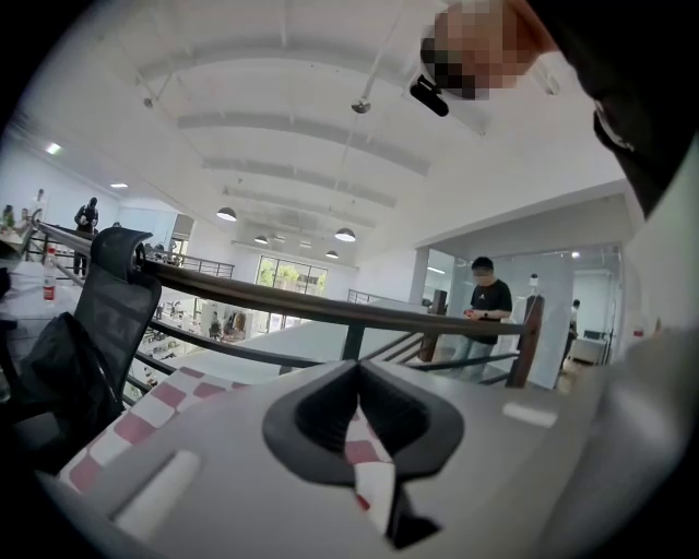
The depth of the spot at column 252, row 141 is 2.46 m.
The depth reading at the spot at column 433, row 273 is 3.84 m.
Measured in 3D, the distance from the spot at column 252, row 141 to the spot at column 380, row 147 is 2.57 m.
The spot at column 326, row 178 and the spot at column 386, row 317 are 4.03 m apart.
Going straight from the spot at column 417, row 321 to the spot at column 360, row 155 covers 3.29 m.
